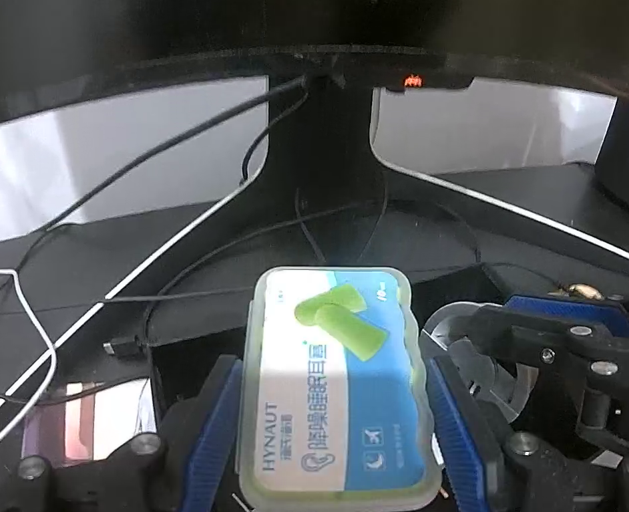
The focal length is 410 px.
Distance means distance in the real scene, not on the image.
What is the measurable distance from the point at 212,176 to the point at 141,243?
0.213m

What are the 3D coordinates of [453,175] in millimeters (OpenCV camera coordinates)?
(155, -90, 433)

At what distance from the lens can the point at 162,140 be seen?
482 millimetres

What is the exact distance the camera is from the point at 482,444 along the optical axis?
0.075 metres

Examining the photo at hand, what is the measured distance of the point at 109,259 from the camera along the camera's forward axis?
320 mm

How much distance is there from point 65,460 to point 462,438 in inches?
8.62

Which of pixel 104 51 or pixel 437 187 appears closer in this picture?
pixel 104 51

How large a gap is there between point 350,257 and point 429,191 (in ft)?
0.351

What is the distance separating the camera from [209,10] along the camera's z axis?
0.417 ft

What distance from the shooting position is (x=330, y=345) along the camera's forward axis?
0.117 m

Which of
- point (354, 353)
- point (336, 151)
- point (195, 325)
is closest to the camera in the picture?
point (354, 353)

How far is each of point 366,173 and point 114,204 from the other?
352mm

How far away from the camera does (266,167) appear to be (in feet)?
1.137

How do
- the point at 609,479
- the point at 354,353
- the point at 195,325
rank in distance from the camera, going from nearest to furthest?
the point at 609,479, the point at 354,353, the point at 195,325

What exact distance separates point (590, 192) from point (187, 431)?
51.6cm

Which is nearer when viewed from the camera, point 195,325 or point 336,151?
point 195,325

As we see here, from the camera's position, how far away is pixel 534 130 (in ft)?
2.003

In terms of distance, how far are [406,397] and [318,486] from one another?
0.035m

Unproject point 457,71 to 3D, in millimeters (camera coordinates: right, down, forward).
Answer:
(65, -85, 167)

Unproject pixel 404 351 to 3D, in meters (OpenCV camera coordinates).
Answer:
(0.026, 0.028, 0.116)

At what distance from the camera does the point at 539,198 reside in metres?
0.405

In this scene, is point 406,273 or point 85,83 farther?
point 406,273

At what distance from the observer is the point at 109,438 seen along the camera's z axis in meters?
0.199
